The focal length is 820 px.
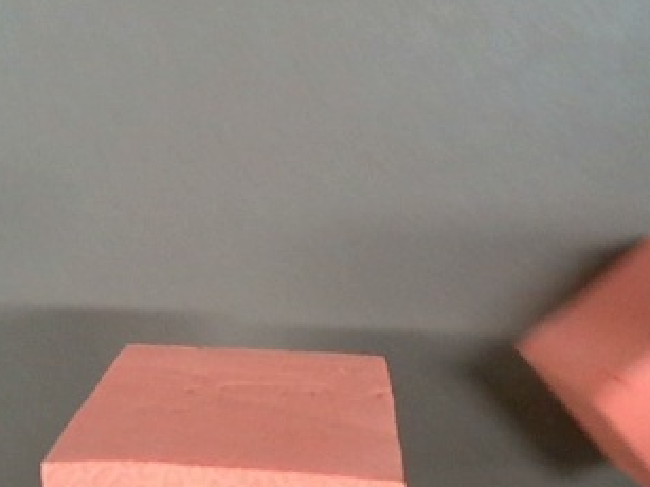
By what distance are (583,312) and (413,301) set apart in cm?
5.7

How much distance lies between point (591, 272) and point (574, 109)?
5.6 centimetres

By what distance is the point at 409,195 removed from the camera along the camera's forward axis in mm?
277

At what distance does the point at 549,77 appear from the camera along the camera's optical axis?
10.92 inches

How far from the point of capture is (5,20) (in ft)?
0.824

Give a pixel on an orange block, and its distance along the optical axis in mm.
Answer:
[225,464], 126 mm

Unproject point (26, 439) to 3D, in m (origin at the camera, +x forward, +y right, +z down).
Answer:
(0.270, -0.101, 0.066)

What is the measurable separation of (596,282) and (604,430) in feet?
0.177

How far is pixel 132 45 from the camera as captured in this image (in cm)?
25.8

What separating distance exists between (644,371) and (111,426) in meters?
0.159

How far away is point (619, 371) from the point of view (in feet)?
0.784

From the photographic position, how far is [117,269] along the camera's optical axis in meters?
0.267

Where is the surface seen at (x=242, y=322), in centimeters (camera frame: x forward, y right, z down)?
(27.5, -2.8, 2.7)

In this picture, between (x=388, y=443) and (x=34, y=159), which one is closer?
(x=388, y=443)

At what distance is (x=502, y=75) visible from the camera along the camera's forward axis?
0.903 ft

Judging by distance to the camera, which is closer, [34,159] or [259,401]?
[259,401]

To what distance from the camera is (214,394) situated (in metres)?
0.153

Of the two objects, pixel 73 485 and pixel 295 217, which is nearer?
pixel 73 485
